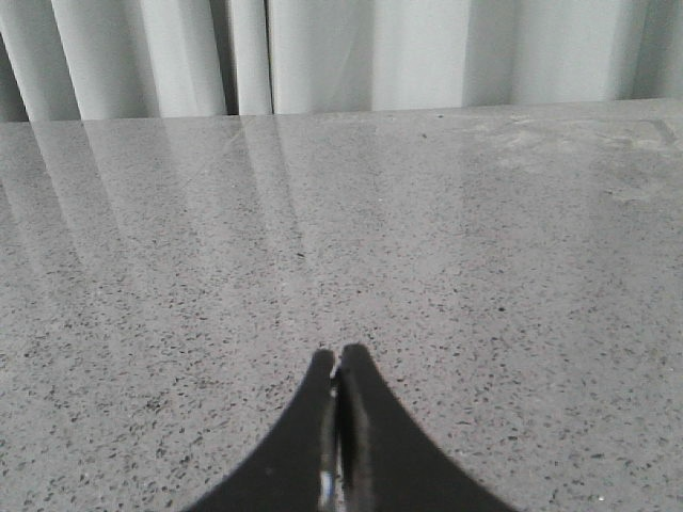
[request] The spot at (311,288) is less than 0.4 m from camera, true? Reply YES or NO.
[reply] YES
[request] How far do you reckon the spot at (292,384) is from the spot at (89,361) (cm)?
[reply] 10.1 cm
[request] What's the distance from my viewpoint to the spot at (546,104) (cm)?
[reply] 61.5 cm
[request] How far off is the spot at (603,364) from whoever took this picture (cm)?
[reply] 22.7 cm
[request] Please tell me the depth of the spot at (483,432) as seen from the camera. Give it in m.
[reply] 0.199 m
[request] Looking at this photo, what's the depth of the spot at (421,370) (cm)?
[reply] 23.1 cm
